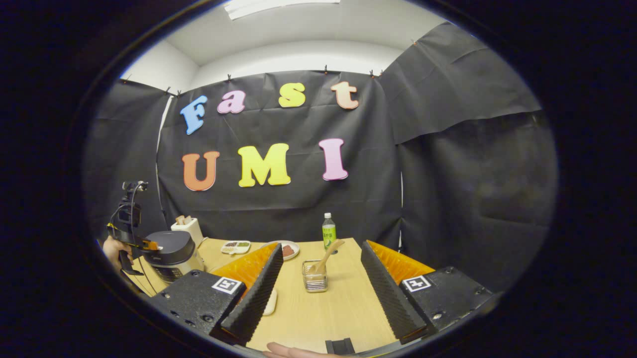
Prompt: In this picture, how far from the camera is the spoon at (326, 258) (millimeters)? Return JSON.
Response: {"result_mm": 431}

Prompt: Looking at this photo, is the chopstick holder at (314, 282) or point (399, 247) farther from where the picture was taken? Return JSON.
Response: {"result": "point (399, 247)"}

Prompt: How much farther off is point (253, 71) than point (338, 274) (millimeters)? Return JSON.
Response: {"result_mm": 424}

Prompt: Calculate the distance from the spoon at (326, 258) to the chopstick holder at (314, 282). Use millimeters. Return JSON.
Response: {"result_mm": 95}

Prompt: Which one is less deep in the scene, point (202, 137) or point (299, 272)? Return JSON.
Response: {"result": "point (299, 272)"}

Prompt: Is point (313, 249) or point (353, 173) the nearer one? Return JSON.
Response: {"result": "point (313, 249)"}

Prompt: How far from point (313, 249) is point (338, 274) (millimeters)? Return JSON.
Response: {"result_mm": 257}

